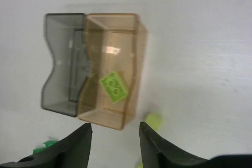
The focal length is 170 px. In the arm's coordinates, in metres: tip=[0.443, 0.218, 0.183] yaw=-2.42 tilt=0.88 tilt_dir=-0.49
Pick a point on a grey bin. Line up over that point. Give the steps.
Grey bin: pixel (61, 63)
Where the gripper would land: (154, 108)
Gap right in the image: about -0.173 m
Gap up in the image: about 0.085 m
Image right, in the arm's axes = (cos(yaw), sin(yaw)) = (cos(-2.42), sin(-2.42)) = (-0.751, -0.661)
Image up, in the arm's axes = (-sin(yaw), cos(yaw)) = (0.661, -0.751)
Move = gap right * image right + gap up * image up = -0.173 * (-0.751, -0.661) + 0.085 * (0.661, -0.751) = (0.186, 0.051) m
Goal = tip + move = (0.443, 0.218) + (0.186, 0.051) = (0.629, 0.269) m
Length of the move = sqrt(0.186^2 + 0.051^2) = 0.193 m
Lined up already (within 0.02 m)? 0.193 >= 0.02, so no
